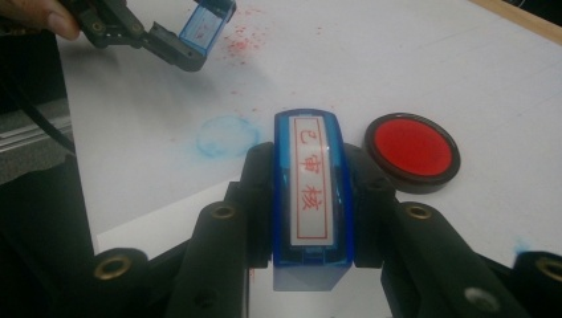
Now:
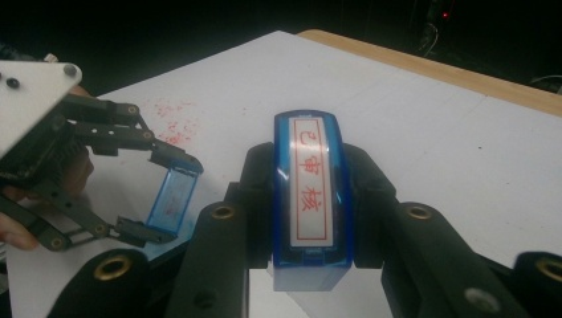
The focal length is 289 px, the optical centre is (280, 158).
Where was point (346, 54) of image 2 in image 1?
out of view
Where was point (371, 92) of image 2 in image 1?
[465, 38]
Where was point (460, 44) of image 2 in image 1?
[552, 13]
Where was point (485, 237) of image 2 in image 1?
out of view
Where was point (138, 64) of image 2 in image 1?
out of view
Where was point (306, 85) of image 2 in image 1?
[391, 16]
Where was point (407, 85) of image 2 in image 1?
[509, 38]
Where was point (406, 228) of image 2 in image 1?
on the gripper
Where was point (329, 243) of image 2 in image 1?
moved
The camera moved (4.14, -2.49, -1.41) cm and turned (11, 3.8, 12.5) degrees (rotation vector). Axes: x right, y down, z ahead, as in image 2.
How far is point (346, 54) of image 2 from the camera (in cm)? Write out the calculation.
Match in image 1: out of view, so can't triangulate
Depth ≈ 47.6 cm
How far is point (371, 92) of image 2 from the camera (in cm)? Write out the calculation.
Match in image 1: (465, 38)
Lens distortion: small
Without the rotation = (465, 38) rotated by (-11, -3.8, -12.5) degrees = (407, 71)
Shift in x = 407 − 371 = 36 px
Pixels from centre = 407 − 280 = 127 px
Depth = (focal length × move right − pixels from centre × move ahead) ÷ shift = (289 × 4.14 − 127 × (-1.41)) ÷ 36 = (1196.46 − (-179.07)) ÷ 36 = 1375.53 ÷ 36 = 38.2 cm
